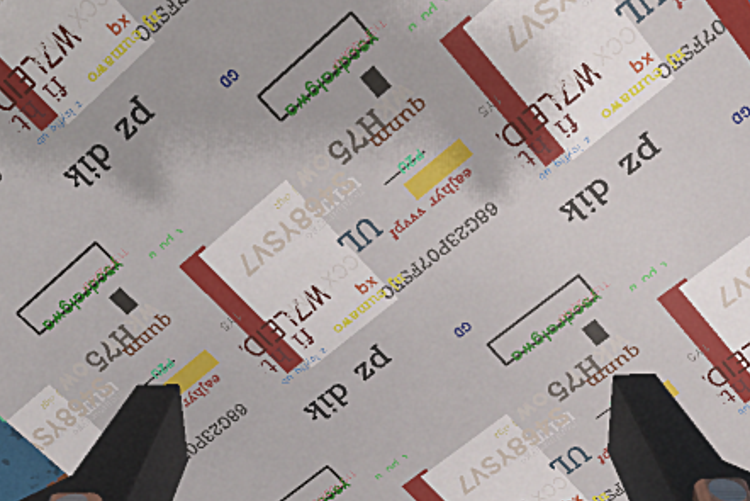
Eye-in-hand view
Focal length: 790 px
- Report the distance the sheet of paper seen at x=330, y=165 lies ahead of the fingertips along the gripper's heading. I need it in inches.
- Looking down the gripper's axis, the fingertips are behind the sheet of paper seen at x=330, y=165 by 2.8 in.
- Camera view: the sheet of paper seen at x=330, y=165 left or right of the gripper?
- In the photo, the sheet of paper seen at x=330, y=165 is found to the left of the gripper.
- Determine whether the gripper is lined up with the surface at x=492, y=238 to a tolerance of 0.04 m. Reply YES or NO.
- YES
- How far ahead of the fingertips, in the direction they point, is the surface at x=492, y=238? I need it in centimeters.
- Projected onto the approach axis, the distance from the fingertips to the surface at x=492, y=238 comes to 7.0 cm.
